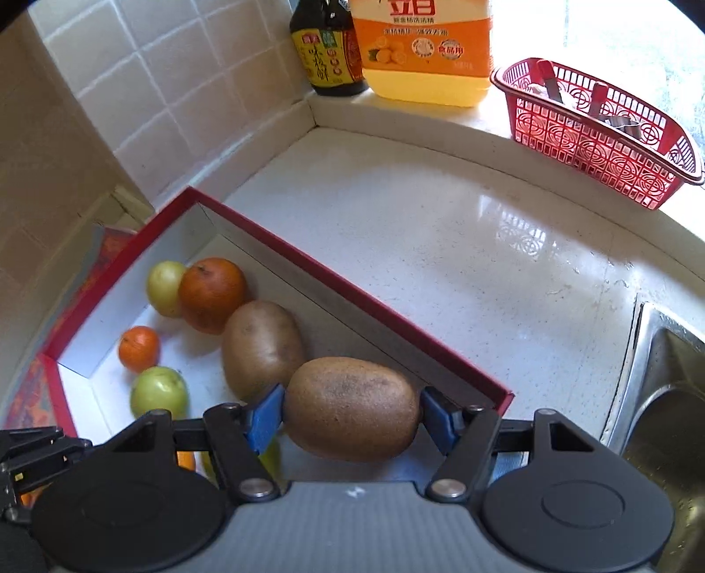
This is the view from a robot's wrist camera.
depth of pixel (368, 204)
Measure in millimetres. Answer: Approx. 300 mm
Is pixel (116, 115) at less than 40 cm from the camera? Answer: Yes
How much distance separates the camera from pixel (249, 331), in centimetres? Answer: Approx. 18.9 cm
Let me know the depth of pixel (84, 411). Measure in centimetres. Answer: Approx. 21.2 cm
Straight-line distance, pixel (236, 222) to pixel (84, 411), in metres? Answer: Approx. 0.220 m
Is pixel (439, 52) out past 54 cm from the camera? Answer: No
